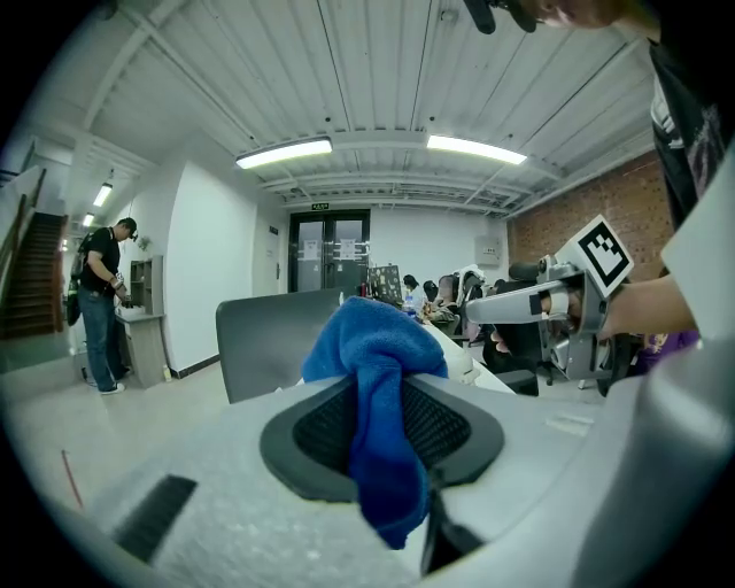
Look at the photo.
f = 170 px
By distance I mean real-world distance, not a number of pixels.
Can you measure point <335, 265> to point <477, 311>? 377 cm.
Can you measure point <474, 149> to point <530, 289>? 222 cm.
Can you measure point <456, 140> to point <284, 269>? 375 cm.
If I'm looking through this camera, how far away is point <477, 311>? 15 cm.
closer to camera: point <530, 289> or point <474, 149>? Point <530, 289>.
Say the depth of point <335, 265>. 377 cm.
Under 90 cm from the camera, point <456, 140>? No.
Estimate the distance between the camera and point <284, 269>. 359 cm.
